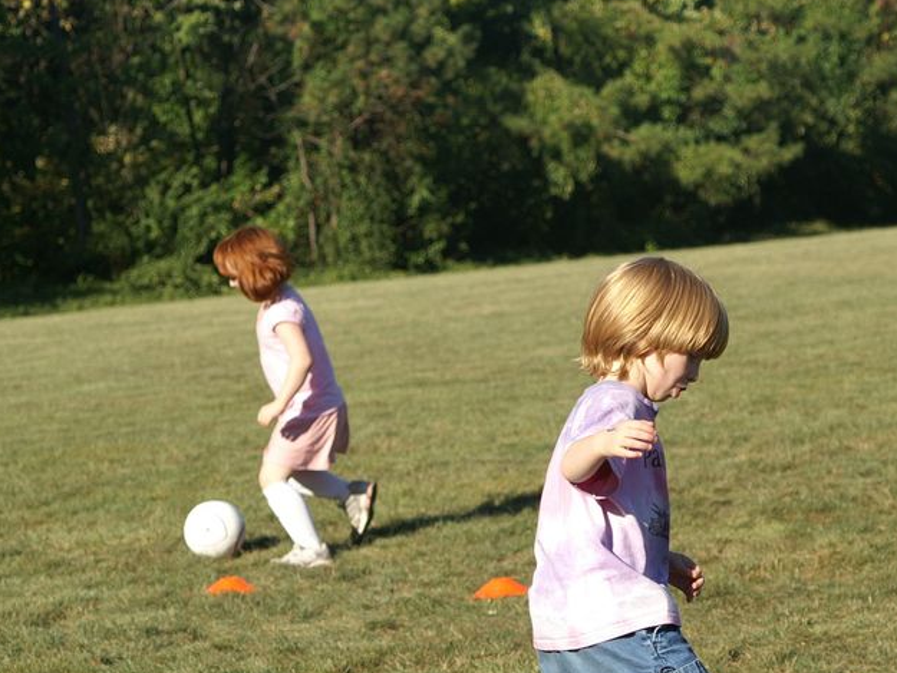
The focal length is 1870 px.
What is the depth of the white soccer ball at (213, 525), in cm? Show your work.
Edge pixels: (182, 529), (245, 529)
Real size ≈ 30.9 cm
Apparent size = 245 - 182 = 63 px
Distance = focal length × real size / apparent size = 1870 × 30.9 / 63 = 917.2 cm
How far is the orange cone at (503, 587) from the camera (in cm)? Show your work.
Edge pixels: (473, 594), (528, 588)
Real size ≈ 23.4 cm
Apparent size = √((528 - 473)² + (594 - 588)²) = 55 px
Distance = focal length × real size / apparent size = 1870 × 23.4 / 55 = 795.6 cm
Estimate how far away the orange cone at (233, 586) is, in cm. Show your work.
Edge pixels: (205, 589), (255, 587)
Real size ≈ 22.4 cm
Apparent size = √((255 - 205)² + (589 - 587)²) = 50 px
Distance = focal length × real size / apparent size = 1870 × 22.4 / 50 = 837.8 cm
